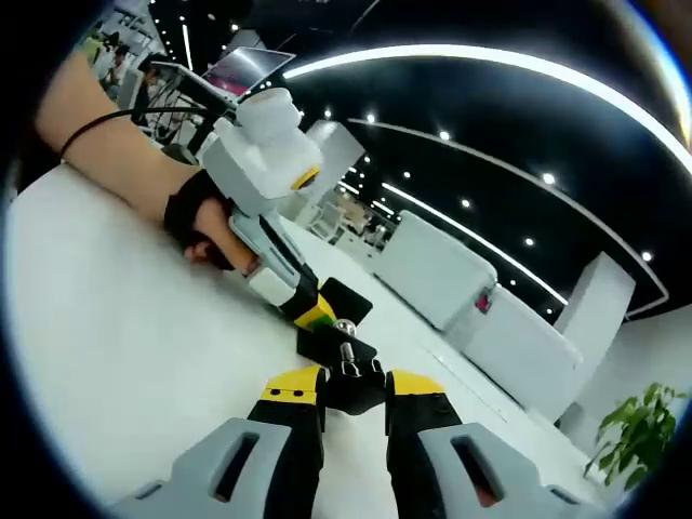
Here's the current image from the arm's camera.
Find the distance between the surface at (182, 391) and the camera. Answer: 6.5 cm
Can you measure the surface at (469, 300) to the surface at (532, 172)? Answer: 274.4 cm
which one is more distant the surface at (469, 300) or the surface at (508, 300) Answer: the surface at (469, 300)
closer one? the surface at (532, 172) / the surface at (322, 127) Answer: the surface at (532, 172)
